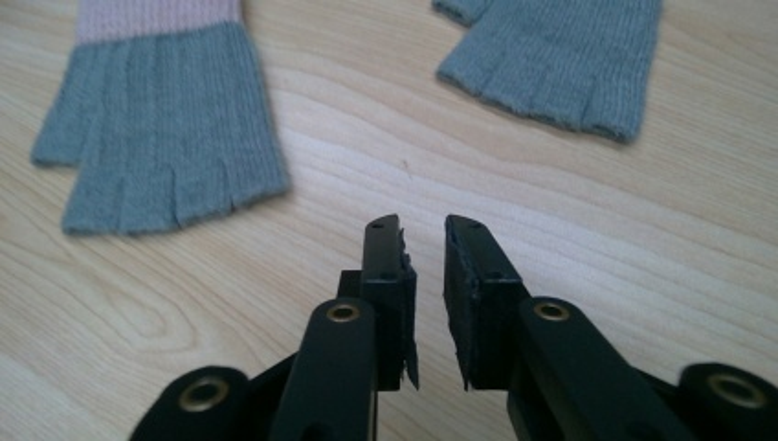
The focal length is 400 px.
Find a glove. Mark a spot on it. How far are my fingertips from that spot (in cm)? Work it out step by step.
Where the fingertips would meet: at (419, 243), depth: about 11.2 cm
Glove: at (549, 59), depth: about 18.6 cm
Ahead = object depth - fingertip depth = 18.6 - 11.2 = 7.4 cm
Right of the fingertips: about 6.7 cm
Down from the fingertips: about -8.1 cm
Total distance = sqrt(ahead^2 + right^2 + down^2) = sqrt(7.4^2 + 6.7^2 + (-8.1)^2) = 12.9 cm
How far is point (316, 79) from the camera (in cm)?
19.5
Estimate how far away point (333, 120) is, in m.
0.18
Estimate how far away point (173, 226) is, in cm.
16.5
